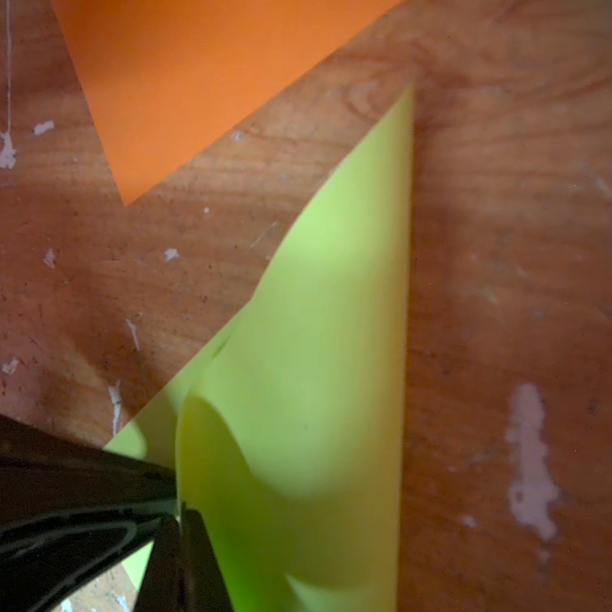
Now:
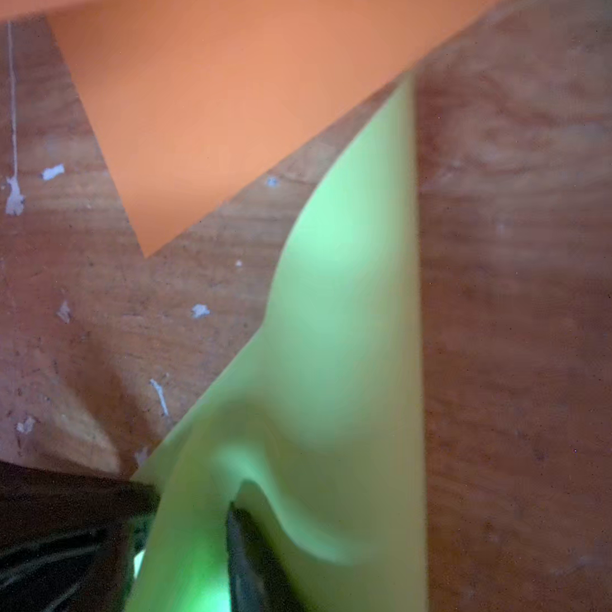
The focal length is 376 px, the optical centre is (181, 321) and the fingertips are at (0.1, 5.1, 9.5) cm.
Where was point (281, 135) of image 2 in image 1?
[246, 94]
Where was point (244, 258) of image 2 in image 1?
[211, 205]
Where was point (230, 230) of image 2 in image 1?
[200, 180]
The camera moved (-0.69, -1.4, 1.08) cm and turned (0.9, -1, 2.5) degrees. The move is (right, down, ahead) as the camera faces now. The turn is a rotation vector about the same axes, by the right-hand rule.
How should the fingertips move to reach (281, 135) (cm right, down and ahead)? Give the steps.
Same point in image 1: (246, 94)
Lens distortion: small
With the camera's turn undone = (246, 94) rotated by (-0.9, 1, -2.5) degrees = (242, 99)
Shift in x = 242 - 281 = -39 px
Pixels from centre = 242 - 181 = 61 px
Depth = (focal length × move right - pixels from centre × move ahead) / shift = (376 × (-0.69) - 61 × 1.08) / (-39) = (-259.44 - 65.88) / (-39) = -325.32 / (-39) = 8.3 cm
Right of the camera ≈ 2.2 cm
Down from the camera ≈ -3.8 cm
Offset = (right, down, depth) - fingertips = (2.2, -3.8, 8.3) - (0.1, 5.1, 9.5) = (2.1, -8.9, -1.2) cm
Between the fingers? no
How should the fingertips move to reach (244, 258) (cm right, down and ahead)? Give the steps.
Same point in image 1: (211, 205)
Lens distortion: small
With the camera's turn undone = (211, 205) rotated by (-0.9, 1, -2.5) degrees = (213, 210)
Shift in y = 210 - 258 = -48 px
Pixels from centre = 210 - 321 = -111 px
Depth = (focal length × move down - pixels from centre × move ahead) / shift = (376 × (-1.4) - (-111) × 1.08) / (-48) = (-526.4 - (-119.88)) / (-48) = -406.52 / (-48) = 8.5 cm
Right of the camera = (x - centre x) × depth / focal length = (244 - 181) × 8.5 / 376 = 1.4 cm
Down from the camera = (y - centre y) × depth / focal length = (258 - 321) × 8.5 / 376 = -1.4 cm
Offset = (right, down, depth) - fingertips = (1.4, -1.4, 8.5) - (0.1, 5.1, 9.5) = (1.3, -6.5, -1.0) cm
Between the fingers? no
